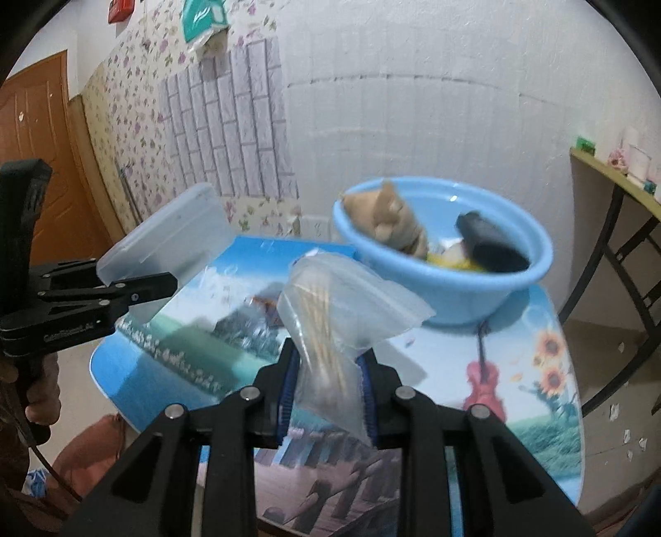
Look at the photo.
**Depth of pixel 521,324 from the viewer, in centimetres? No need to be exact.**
It's roughly 23 centimeters from the lens.

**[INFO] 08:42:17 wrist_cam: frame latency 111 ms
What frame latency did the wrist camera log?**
The wrist camera logged a frame latency of 111 ms.

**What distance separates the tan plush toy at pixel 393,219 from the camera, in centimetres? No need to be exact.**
Maybe 18 centimeters.

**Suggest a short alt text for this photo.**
Two grippers working over a colourful table

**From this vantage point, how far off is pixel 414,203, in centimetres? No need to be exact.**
It's about 35 centimeters away.

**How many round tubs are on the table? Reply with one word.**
One

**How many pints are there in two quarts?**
Four pints

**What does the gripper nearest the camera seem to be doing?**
Holding up a clear plastic bag

